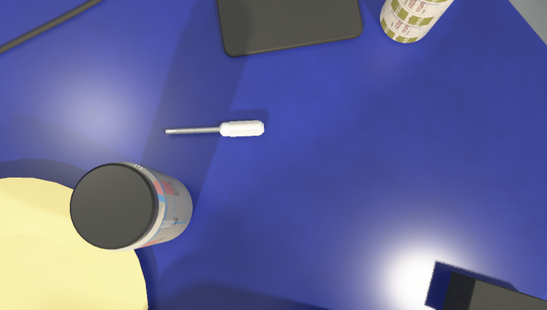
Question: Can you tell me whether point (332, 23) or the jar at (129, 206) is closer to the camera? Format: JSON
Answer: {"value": "jar at (129, 206)"}

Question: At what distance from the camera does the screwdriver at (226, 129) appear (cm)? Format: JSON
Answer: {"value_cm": 51}

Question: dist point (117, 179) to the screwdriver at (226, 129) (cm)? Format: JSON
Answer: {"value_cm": 16}

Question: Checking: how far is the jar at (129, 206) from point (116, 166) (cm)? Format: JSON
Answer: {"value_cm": 3}

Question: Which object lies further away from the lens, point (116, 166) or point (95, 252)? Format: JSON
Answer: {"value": "point (95, 252)"}

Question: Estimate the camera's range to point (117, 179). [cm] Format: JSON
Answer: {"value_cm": 37}

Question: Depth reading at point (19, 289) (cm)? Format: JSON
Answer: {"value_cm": 50}

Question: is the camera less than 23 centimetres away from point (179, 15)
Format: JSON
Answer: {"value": false}

